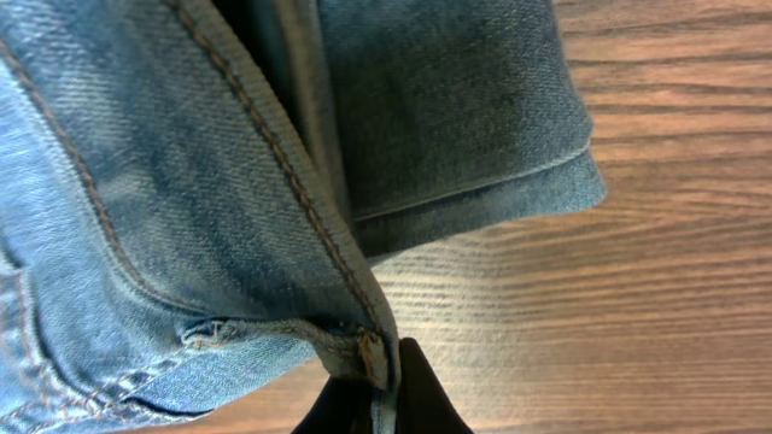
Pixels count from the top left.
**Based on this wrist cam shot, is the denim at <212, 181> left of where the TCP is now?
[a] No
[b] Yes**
b

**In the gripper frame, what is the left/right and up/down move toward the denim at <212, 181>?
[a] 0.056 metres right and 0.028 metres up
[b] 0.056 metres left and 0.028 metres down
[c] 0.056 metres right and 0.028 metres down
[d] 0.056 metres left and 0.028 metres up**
d

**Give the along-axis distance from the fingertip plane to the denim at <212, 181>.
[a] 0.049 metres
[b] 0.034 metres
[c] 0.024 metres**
a

